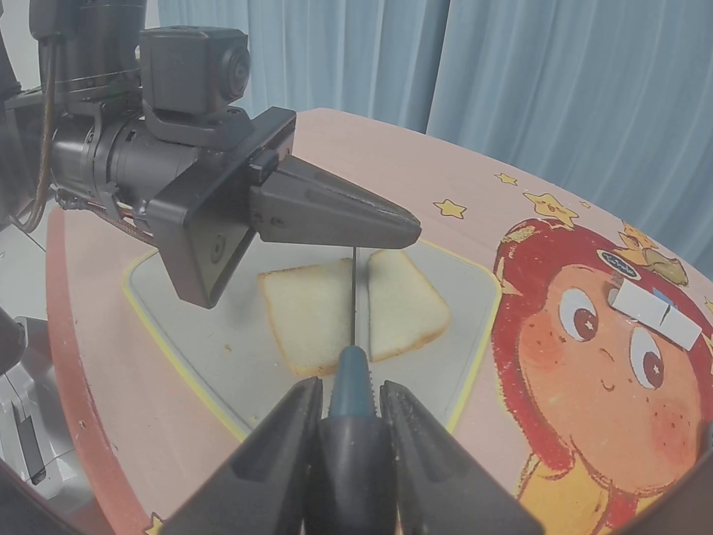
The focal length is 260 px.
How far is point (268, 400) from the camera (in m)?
0.124
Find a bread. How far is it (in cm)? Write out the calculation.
Position in the image: (409, 312)
Opposite edges: (369, 305), (446, 303)
Size in pixels = √((446 − 369)² + (305 − 303)²) = 77 px
Real size ≈ 5.4 cm
Distance from the camera = focal length × real size ÷ size in pixels = 260 × 5.4 ÷ 77 = 18.2 cm
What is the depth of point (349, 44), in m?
0.947
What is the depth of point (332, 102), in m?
1.182
